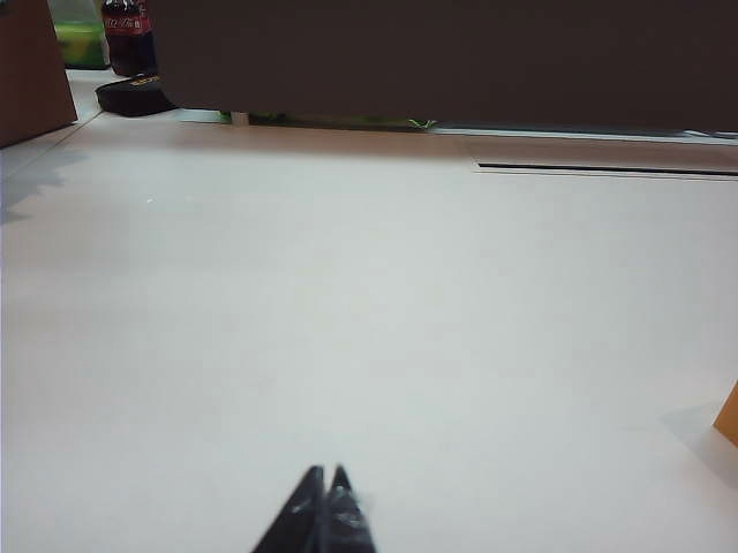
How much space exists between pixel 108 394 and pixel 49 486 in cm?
6.1

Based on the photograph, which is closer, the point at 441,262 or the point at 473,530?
the point at 473,530

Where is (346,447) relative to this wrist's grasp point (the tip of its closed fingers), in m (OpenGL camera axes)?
(-0.008, -0.053, -0.184)

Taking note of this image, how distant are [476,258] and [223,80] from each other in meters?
0.456

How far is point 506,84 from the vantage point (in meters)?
0.721

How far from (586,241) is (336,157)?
0.318 meters

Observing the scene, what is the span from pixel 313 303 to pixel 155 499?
6.85 inches

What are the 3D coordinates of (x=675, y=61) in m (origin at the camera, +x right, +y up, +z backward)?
(0.402, 0.294, -0.712)

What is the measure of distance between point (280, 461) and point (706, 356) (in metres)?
0.296

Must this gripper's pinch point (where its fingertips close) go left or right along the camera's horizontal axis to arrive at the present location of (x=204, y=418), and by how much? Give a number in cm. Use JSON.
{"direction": "left", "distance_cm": 8.7}

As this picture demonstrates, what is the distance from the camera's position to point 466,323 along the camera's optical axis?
381mm

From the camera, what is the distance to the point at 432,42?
685mm

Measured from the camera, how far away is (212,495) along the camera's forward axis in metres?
0.251

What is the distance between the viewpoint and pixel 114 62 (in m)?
0.941

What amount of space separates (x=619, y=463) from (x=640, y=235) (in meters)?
0.308

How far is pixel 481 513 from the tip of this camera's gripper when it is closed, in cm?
18.3

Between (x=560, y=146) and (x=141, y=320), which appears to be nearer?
(x=141, y=320)

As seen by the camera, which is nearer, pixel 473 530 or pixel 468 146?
pixel 473 530

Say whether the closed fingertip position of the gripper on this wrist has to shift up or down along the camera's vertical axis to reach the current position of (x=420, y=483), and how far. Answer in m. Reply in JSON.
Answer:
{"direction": "down", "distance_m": 0.065}

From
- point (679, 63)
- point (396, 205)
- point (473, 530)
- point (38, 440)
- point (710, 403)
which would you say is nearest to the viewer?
point (473, 530)

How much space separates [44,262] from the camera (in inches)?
16.29

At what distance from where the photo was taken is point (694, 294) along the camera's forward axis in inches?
17.06

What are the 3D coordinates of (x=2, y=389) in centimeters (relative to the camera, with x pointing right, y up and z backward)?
(-21.4, -6.4, -29.8)

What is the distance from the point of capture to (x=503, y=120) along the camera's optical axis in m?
0.754

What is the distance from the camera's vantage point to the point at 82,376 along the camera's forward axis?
31.2 centimetres

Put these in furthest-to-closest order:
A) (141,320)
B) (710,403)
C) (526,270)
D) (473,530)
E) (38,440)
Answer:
(526,270), (141,320), (710,403), (38,440), (473,530)

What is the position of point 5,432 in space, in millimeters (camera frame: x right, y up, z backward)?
(-195, -81, -273)
